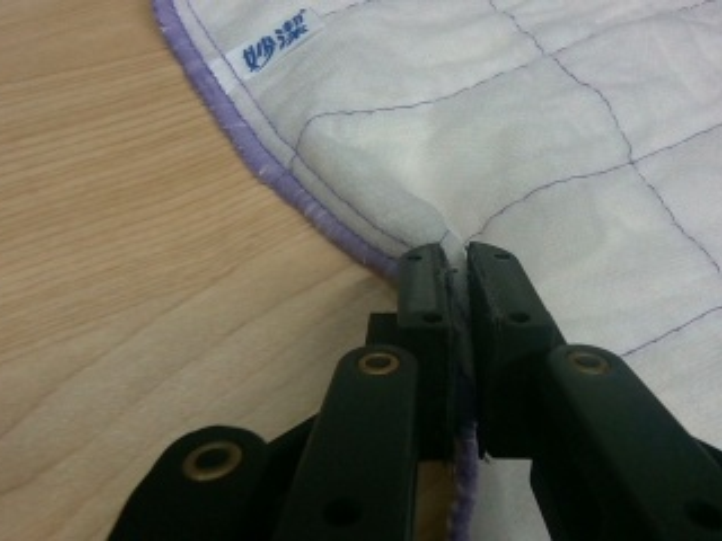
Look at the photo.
distance camera to the spot at pixel (553, 37) (centimeters) = 15
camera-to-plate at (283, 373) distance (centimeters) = Not visible.
pixel of the cloth = (628, 111)
the spot at pixel (474, 449) camera distance (centimeters) = 8
